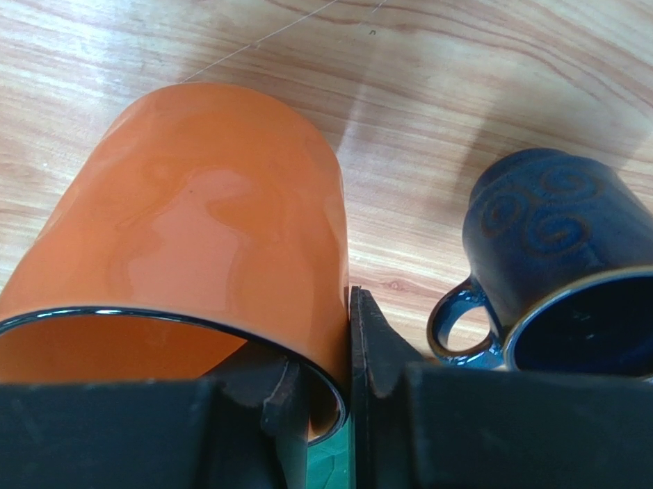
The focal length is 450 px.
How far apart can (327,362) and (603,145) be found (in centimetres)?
15.8

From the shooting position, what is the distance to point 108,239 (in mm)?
90

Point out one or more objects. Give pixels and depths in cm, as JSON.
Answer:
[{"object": "dark blue mug", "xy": [567, 245], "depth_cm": 13.4}, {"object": "orange mug", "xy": [191, 224], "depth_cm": 9.3}]

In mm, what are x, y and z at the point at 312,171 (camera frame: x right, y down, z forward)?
(-4, -21, 126)

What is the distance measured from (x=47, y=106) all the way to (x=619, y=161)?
0.235 m

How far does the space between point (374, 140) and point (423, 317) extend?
0.379ft

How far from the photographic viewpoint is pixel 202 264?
0.088 m

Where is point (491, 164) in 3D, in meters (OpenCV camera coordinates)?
(0.070, -0.034, 0.189)

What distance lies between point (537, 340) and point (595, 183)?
6.1 centimetres

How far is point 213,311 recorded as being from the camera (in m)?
0.083

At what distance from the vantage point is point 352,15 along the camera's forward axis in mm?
152

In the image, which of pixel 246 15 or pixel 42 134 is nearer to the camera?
pixel 246 15

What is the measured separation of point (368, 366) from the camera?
80mm

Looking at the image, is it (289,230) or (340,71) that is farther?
(340,71)

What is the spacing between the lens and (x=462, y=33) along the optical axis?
15.6 centimetres

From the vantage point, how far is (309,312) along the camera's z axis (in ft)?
0.318

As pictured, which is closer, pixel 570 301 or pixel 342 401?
pixel 342 401

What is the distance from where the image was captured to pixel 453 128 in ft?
0.587
